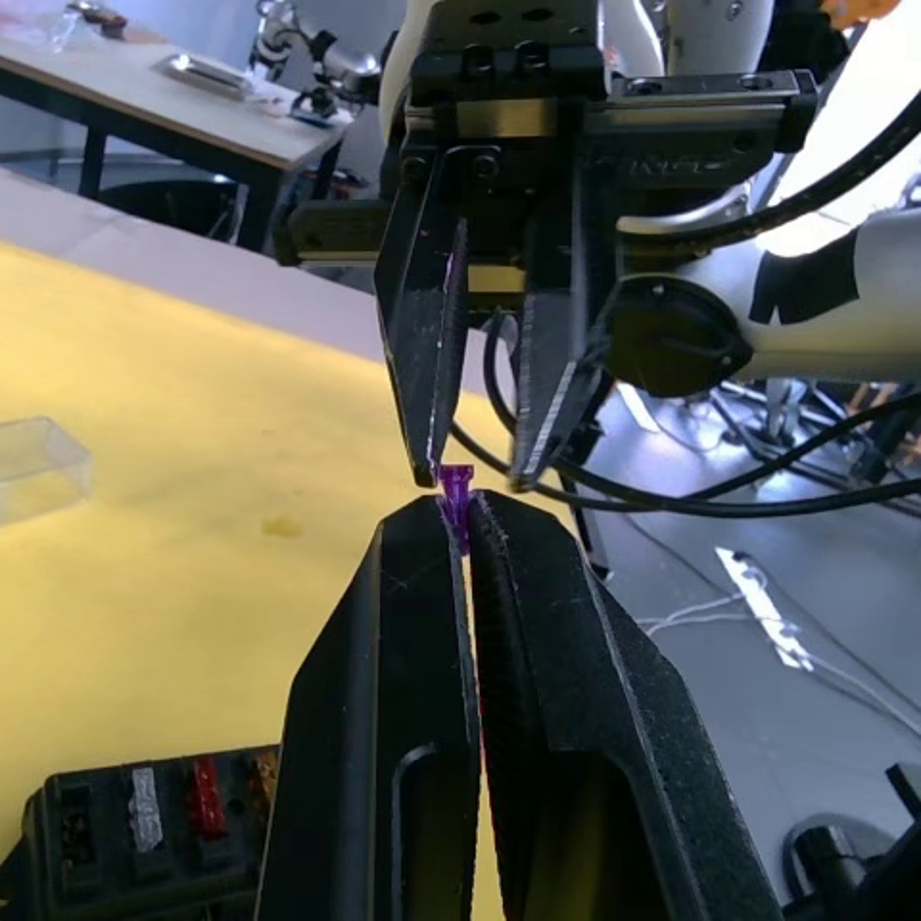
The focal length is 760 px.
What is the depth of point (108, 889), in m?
0.17
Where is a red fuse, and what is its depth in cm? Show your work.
Location: (206, 814)
Edge pixels: (195, 758), (211, 839)
Apparent span = √((211 - 195)² + (839 - 758)²) = 83 px
Real span ≈ 2.2 cm
Distance from the camera = focal length × real span / apparent span = 760 × 2.2 / 83 = 20.1 cm
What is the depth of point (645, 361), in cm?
30.1
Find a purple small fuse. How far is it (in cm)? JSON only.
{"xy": [453, 478], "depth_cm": 10.3}
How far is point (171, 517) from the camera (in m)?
0.32
